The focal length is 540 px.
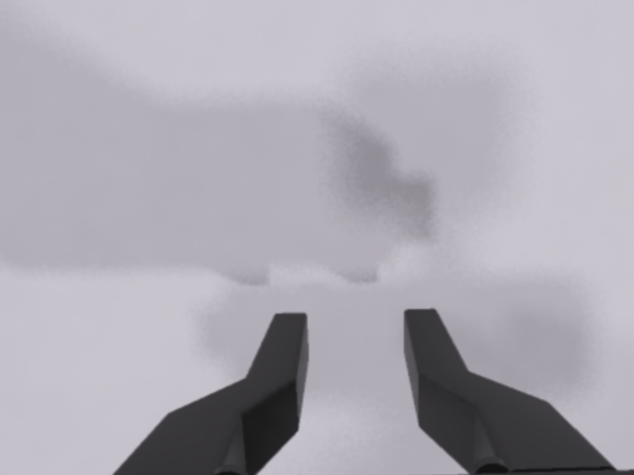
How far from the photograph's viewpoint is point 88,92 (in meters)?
0.161

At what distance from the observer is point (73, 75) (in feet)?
0.526

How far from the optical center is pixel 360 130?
15.8cm

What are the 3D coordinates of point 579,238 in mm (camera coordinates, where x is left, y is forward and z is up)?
(-81, 161, 0)

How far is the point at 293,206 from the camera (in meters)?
0.166

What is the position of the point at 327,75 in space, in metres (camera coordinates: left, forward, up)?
(-0.003, 0.154, 0.048)

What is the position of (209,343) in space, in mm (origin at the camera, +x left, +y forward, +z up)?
(35, 180, -34)

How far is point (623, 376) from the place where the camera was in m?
0.172

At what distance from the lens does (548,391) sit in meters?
0.176

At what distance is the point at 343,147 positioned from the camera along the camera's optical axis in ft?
0.524

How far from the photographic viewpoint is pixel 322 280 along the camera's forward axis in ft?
0.563

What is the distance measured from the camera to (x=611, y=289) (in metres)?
0.165
